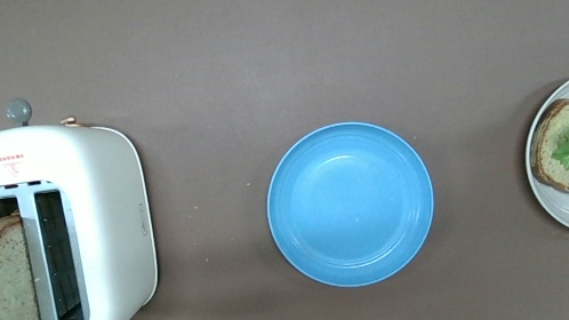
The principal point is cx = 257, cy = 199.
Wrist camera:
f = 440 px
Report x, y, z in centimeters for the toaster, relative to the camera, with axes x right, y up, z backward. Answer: (-16.7, 1.9, -39.9)
